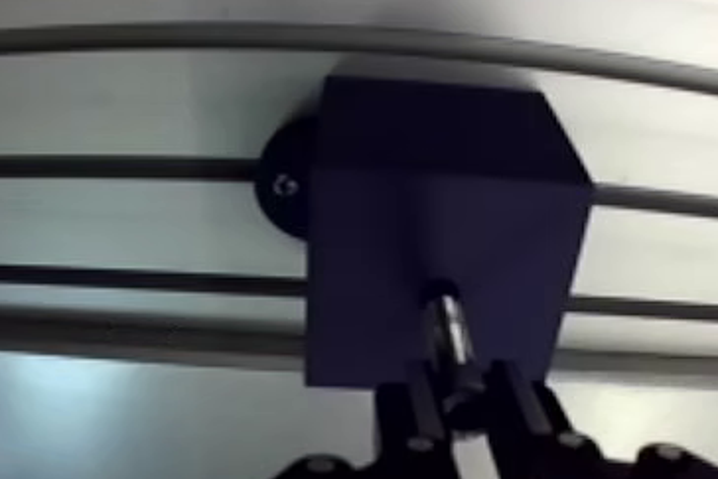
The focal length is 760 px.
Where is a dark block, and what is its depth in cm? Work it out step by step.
Position in the image: (454, 190)
Edge pixels: (310, 230), (578, 246)
Size in pixels = √((578 - 310)² + (246 - 230)²) = 268 px
True size ≈ 7.2 cm
Distance = focal length × true size / size in pixels = 760 × 7.2 / 268 = 20.4 cm
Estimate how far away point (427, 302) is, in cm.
20.5
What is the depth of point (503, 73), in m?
0.238
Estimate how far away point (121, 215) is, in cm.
27.8
